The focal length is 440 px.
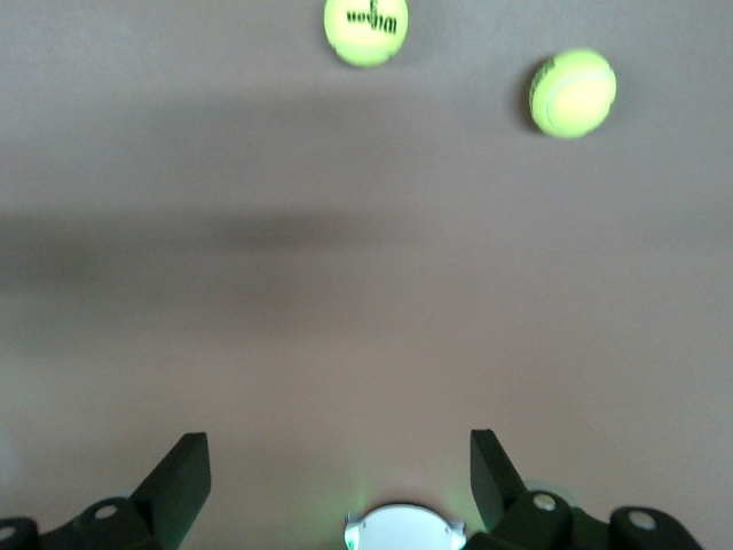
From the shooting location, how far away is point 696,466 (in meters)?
0.587

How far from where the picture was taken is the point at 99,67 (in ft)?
1.395

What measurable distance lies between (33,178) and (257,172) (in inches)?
9.99

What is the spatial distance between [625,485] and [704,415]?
14.8cm

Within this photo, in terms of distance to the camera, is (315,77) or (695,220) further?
(695,220)

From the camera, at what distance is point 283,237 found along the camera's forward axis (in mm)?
489

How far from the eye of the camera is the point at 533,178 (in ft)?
1.436

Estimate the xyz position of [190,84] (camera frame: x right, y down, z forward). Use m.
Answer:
(-0.173, -0.186, 0.426)

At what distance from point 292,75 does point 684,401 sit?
0.588 meters

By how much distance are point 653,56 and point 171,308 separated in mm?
568

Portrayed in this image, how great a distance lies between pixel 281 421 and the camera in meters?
0.613

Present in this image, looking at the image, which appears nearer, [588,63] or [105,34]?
[588,63]

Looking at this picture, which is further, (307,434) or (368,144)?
(307,434)

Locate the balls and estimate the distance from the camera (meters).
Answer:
[367, 28], 0.340 meters

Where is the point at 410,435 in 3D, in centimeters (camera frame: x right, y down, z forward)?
(5.6, 21.7, 60.5)

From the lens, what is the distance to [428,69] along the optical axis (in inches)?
15.86

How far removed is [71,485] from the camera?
2.361 ft

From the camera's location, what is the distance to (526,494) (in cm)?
11.0
